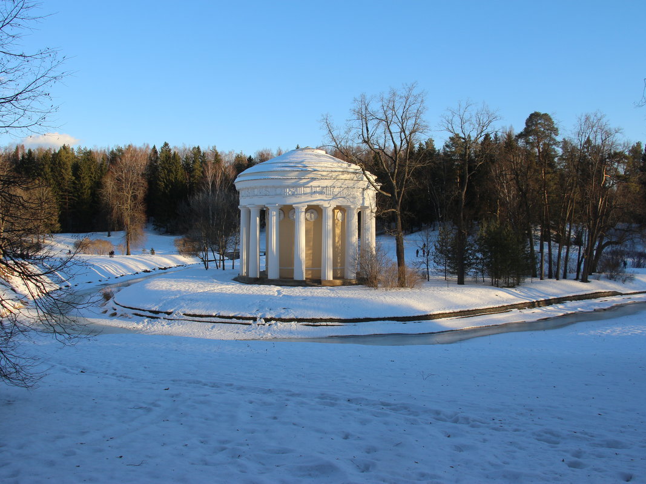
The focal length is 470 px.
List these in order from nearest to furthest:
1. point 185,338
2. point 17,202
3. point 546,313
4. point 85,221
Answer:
point 17,202 → point 185,338 → point 546,313 → point 85,221

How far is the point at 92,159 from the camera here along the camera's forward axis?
7355 centimetres

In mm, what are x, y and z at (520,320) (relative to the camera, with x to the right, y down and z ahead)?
(9409, 3759, 22494)

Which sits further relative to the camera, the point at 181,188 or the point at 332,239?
the point at 181,188

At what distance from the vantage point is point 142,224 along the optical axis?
202 ft

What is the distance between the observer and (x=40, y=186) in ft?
23.6

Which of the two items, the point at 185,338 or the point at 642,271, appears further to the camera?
the point at 642,271

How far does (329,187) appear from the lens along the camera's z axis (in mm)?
26160

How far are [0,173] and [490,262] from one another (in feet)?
93.8

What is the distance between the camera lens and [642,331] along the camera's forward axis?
18228mm

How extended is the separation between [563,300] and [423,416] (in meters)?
25.3

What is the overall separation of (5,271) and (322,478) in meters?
5.61

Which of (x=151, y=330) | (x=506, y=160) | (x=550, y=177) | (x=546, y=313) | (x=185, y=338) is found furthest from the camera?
(x=550, y=177)

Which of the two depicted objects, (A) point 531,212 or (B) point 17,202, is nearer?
(B) point 17,202

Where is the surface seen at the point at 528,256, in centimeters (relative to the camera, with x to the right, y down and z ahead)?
(1377, 99, 3168)

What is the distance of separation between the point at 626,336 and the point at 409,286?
10.8 meters

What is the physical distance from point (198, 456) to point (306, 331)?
44.4 ft

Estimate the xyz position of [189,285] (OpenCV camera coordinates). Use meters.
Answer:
(-7.24, 2.35, 25.15)

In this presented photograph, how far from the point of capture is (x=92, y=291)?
32029mm

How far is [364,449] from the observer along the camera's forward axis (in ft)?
19.6

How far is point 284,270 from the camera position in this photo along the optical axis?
28.0m

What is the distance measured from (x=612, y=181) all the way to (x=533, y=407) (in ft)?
112

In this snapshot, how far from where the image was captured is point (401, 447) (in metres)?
6.06
